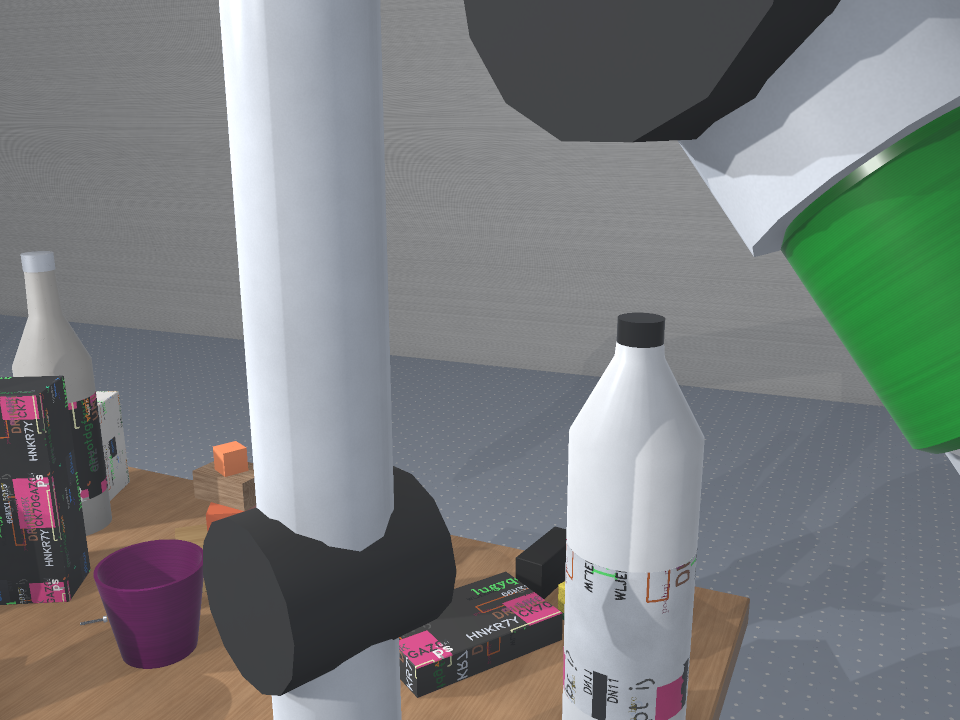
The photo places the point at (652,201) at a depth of 3.60 metres.
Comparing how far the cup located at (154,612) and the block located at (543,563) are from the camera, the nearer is the cup.
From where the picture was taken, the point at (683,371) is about 3.73 metres away.
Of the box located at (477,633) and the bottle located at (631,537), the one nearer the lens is the bottle.
